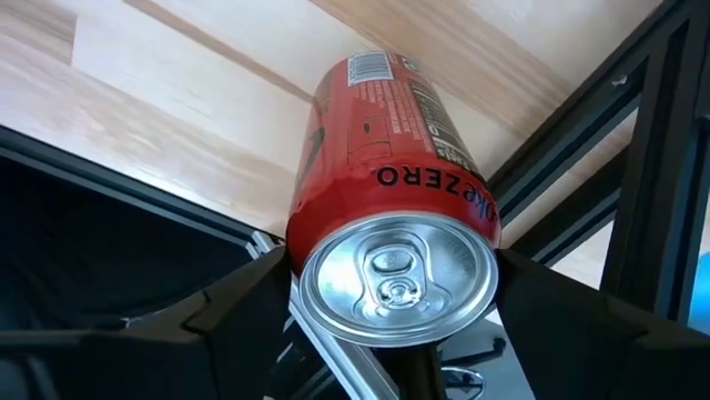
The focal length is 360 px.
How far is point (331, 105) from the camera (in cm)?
13.1
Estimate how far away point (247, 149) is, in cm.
21.0
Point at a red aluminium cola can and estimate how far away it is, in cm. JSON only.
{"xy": [393, 231], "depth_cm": 9.0}
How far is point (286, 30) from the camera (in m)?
0.171
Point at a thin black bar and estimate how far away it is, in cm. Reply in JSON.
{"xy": [602, 101], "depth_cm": 18.1}
